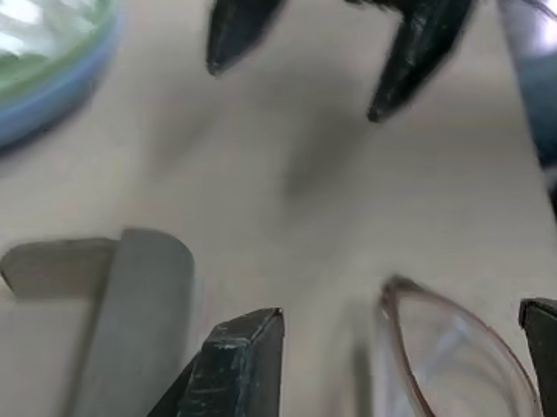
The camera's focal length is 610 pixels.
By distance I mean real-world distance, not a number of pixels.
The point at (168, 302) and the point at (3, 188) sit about 10.7 centimetres from each other.
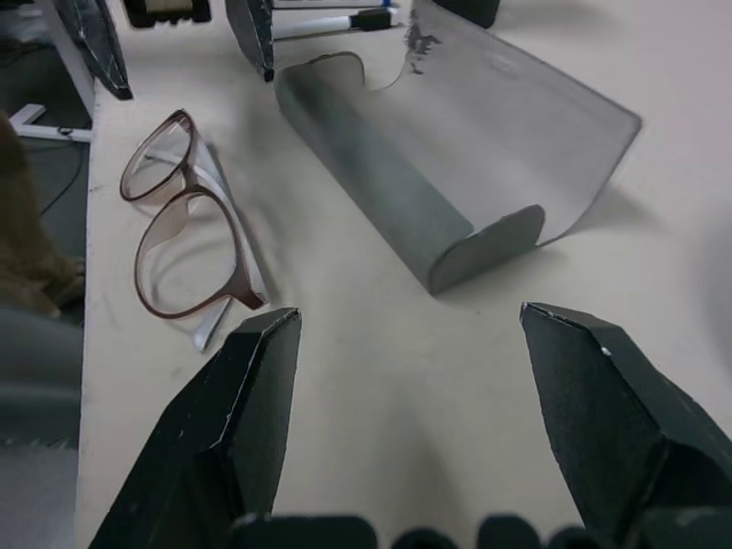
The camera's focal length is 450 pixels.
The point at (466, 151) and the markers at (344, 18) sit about 17.0 centimetres from each other.
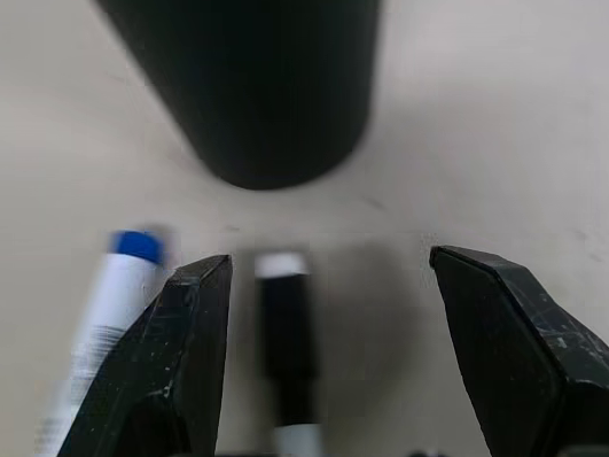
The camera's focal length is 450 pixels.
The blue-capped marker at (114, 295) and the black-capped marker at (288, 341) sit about 4.7 centimetres from each other.
